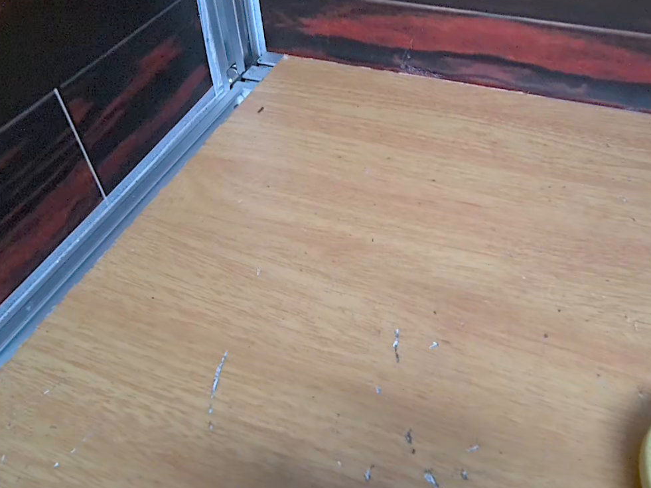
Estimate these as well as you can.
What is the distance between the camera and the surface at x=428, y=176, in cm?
~30.2 cm

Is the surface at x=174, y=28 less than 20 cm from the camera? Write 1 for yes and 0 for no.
0

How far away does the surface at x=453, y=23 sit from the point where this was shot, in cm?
~36.8 cm

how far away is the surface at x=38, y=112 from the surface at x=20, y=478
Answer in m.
~0.208 m

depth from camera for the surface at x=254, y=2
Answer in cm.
~41.1 cm

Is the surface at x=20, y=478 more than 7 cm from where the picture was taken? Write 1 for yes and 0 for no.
1

